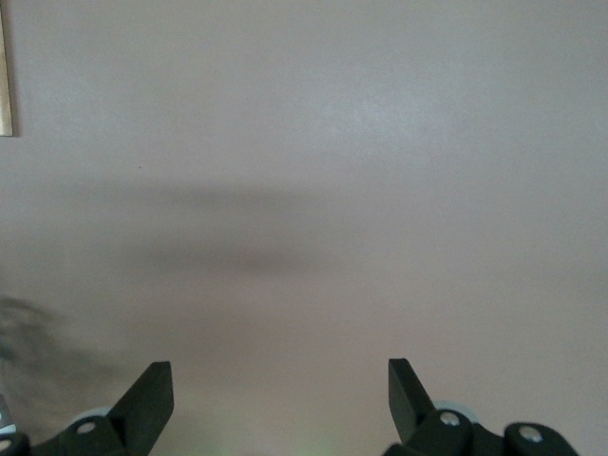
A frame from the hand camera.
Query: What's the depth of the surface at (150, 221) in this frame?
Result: 56 cm
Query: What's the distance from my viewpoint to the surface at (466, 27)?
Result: 49 cm
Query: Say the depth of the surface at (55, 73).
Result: 51 cm
